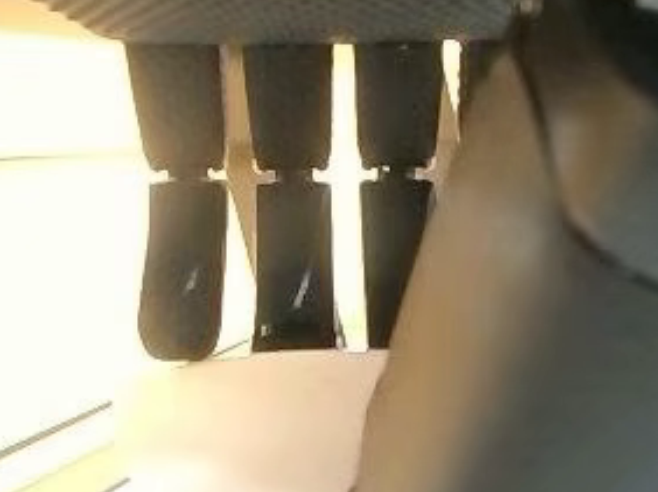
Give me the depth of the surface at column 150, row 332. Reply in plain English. About 13 cm from the camera.
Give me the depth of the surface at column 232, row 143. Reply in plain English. About 13 cm from the camera.
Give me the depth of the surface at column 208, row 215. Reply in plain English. About 13 cm from the camera.
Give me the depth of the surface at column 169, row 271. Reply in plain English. About 13 cm from the camera.
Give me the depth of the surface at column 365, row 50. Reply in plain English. About 12 cm from the camera.
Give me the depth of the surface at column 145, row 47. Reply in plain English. About 11 cm from the camera.
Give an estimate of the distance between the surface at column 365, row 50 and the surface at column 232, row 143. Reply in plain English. approx 3 cm
